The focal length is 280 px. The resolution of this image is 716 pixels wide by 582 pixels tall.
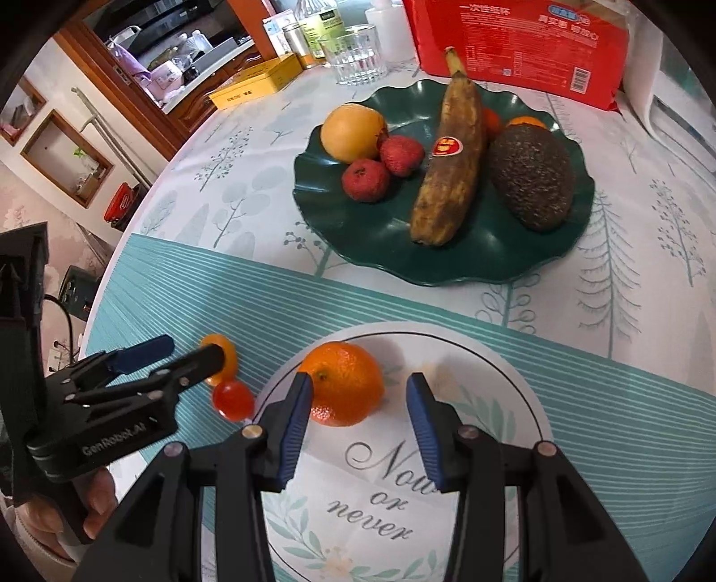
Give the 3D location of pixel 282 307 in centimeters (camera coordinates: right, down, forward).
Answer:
(-5.5, -0.1, 19.2)

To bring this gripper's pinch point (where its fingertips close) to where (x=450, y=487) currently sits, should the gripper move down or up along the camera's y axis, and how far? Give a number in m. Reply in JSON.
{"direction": "down", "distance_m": 0.017}

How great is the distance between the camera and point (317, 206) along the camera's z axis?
18.7 centimetres

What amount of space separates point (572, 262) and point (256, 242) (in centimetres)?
25.1

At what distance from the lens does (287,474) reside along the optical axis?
0.07 meters

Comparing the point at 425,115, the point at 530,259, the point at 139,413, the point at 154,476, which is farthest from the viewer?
the point at 425,115

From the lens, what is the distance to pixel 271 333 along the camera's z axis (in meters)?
0.19

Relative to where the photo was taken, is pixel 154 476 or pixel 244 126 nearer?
pixel 154 476

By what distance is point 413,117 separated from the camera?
0.22 meters

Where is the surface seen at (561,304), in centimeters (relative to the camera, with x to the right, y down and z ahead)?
(12.8, -0.2, 13.9)

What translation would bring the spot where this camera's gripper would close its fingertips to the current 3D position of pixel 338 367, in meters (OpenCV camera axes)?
(-0.011, -0.009, -0.003)

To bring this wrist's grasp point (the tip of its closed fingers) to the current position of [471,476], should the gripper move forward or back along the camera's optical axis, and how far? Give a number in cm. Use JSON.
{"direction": "back", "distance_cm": 7.0}

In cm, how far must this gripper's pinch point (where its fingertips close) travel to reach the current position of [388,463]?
5.5

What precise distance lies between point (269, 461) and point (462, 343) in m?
0.12

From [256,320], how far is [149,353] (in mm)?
96

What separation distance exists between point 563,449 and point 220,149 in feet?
1.67

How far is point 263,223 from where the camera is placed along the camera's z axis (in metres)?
0.23

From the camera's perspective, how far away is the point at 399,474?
0.440ft

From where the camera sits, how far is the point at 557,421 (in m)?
0.12

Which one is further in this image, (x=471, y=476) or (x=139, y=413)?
(x=139, y=413)

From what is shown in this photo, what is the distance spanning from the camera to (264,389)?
174mm

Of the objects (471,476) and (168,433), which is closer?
(471,476)

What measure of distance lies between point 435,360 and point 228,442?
0.387 feet

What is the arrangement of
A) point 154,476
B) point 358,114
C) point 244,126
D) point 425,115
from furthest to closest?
point 244,126 → point 425,115 → point 358,114 → point 154,476

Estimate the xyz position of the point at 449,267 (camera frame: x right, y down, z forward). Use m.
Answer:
(0.051, -0.023, 0.146)

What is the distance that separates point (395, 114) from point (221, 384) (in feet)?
0.93

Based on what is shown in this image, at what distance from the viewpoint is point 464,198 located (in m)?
0.15
